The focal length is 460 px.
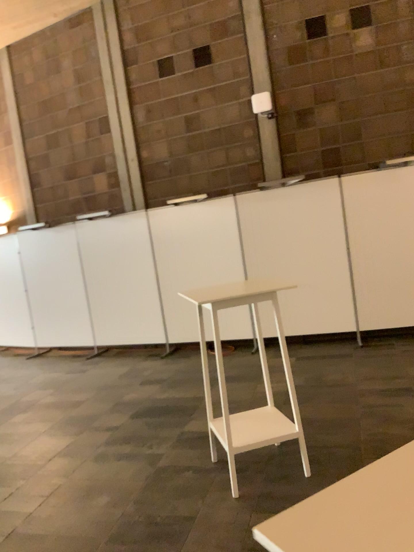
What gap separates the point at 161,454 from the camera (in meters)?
3.30

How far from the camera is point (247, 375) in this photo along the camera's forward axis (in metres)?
4.57

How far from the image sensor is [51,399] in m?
4.84

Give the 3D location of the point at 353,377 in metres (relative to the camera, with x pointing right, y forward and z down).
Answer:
(1.36, 4.27, 0.99)

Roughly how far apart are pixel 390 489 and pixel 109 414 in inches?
153

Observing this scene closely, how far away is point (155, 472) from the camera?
10.1 ft

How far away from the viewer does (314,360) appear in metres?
4.82

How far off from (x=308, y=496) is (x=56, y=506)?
1529mm

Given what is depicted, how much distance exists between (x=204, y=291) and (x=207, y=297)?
68mm

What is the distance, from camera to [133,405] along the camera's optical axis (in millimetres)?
4336

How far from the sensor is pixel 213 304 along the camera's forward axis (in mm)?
2861

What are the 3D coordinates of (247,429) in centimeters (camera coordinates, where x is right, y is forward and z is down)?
(26, 289, 99)

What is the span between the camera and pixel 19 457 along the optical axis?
3.60 metres

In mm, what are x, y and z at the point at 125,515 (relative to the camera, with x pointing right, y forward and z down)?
(-463, 2654, 1405)

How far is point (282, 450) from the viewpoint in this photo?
3129 millimetres

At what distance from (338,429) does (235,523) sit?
1209mm
